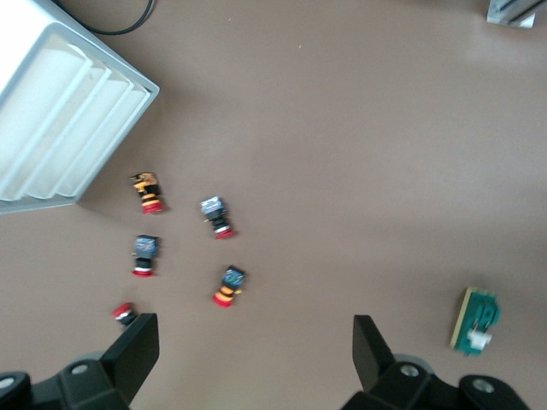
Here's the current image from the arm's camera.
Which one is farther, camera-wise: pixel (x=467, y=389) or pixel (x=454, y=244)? pixel (x=454, y=244)
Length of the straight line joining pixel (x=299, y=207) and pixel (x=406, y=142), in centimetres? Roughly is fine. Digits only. 23
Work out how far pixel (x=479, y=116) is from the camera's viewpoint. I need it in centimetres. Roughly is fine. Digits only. 60
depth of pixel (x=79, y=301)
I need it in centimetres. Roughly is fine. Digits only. 67
